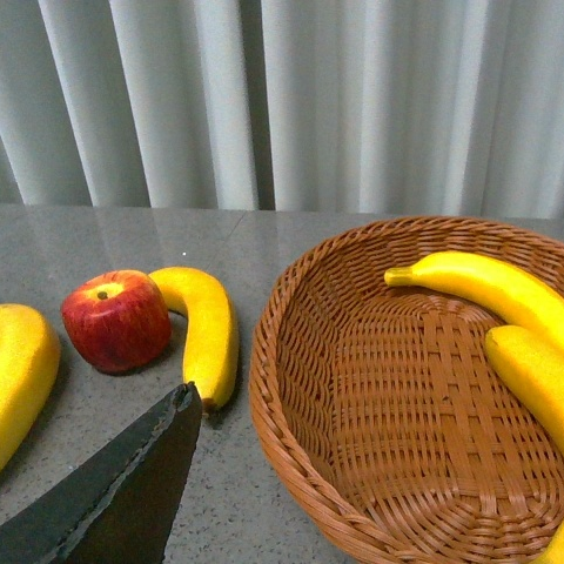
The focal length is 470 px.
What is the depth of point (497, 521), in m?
0.23
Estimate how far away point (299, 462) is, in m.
0.20
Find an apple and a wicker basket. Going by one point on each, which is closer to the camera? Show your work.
Apple: at (116, 317), depth ~ 31.6 cm
Wicker basket: at (396, 437), depth ~ 27.8 cm
Comparison: 27.8 < 31.6
Closer: wicker basket
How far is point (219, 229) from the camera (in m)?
0.57
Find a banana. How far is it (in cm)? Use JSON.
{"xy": [4, 398], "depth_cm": 27.1}
